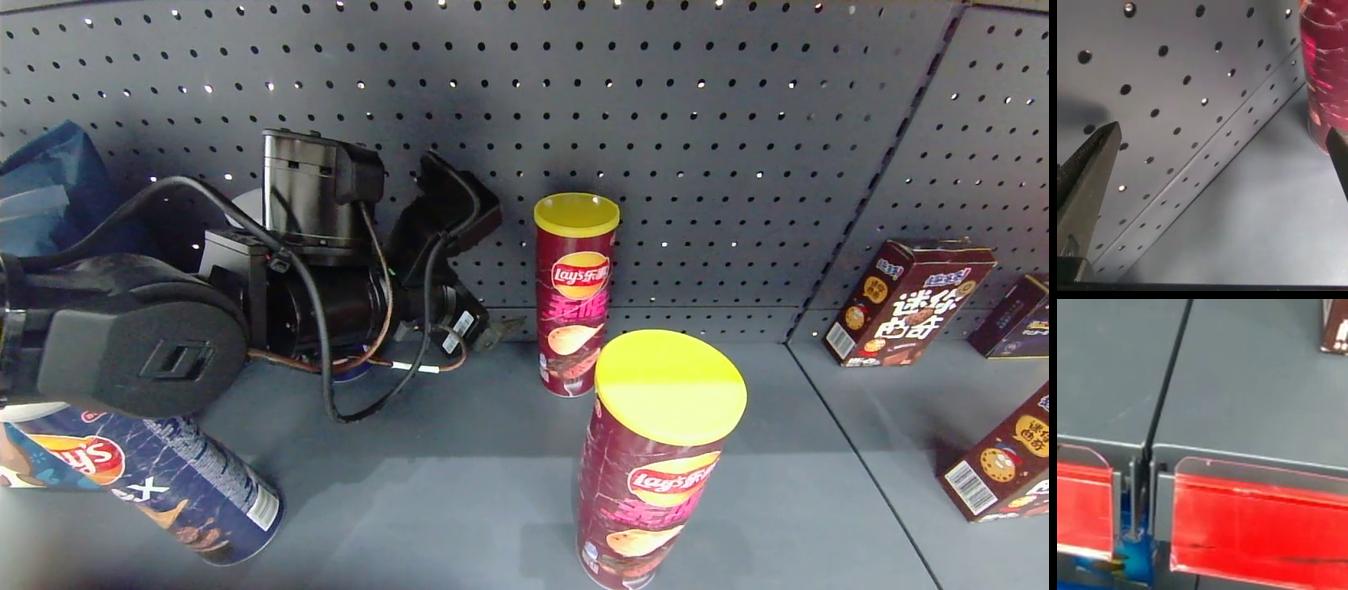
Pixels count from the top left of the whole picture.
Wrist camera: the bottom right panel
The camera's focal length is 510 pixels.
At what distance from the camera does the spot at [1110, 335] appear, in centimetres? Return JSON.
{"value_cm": 23.1}
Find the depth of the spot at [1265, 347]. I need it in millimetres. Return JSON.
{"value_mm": 225}
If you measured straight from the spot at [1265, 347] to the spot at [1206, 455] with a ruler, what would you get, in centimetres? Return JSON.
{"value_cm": 6.5}
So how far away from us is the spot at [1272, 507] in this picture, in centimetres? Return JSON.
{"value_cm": 18.0}
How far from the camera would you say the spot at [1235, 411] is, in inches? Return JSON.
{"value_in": 7.9}
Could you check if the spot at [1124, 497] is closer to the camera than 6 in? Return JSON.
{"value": false}
